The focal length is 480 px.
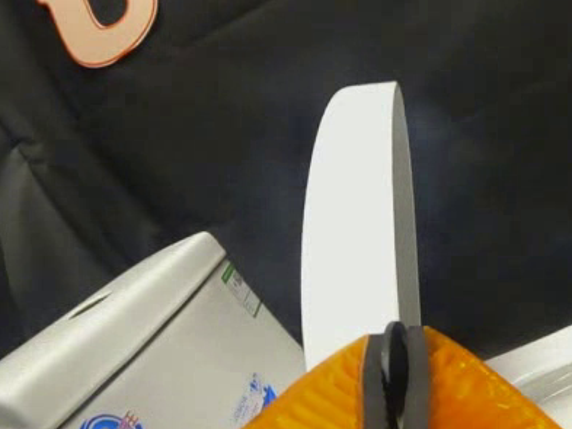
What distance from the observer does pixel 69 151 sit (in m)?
1.153

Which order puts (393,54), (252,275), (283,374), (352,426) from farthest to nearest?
(252,275), (393,54), (283,374), (352,426)

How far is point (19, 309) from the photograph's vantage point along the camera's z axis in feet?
3.324

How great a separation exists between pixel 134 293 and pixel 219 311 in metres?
0.107

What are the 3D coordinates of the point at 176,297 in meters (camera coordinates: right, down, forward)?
(-0.104, 0.090, 0.436)

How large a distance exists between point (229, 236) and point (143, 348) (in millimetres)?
773

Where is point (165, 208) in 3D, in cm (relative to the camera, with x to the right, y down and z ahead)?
(-30.1, -0.9, 116.0)

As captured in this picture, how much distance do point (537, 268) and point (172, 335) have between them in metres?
0.851

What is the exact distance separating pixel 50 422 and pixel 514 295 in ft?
3.262

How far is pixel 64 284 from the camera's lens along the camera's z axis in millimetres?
1105

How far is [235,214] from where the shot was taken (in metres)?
1.095

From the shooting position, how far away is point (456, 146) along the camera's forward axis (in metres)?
0.895

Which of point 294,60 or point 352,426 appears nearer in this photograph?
point 352,426

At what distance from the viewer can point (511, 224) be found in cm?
92.8

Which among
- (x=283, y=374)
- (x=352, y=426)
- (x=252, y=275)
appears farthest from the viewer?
(x=252, y=275)

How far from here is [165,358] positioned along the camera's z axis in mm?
378

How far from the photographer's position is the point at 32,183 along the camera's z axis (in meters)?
1.115

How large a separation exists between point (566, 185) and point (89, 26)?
116.5cm

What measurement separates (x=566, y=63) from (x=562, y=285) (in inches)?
22.74

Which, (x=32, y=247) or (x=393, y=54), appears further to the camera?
(x=32, y=247)

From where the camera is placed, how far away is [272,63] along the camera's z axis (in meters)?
0.926

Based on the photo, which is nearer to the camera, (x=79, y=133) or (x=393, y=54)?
(x=393, y=54)

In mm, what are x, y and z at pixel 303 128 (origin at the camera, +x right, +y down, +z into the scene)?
(33, -200, 964)
